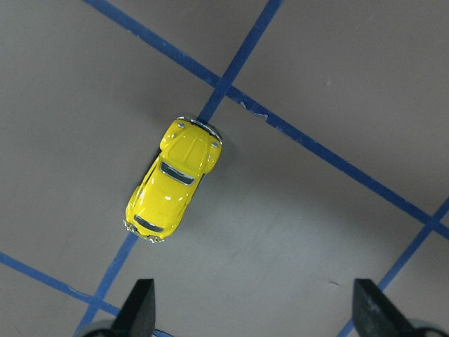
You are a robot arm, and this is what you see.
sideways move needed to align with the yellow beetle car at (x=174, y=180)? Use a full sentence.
Relative to the jaws, the side-to-side position of the yellow beetle car at (x=174, y=180) is 5cm left.
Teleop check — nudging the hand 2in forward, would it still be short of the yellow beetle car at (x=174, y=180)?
yes
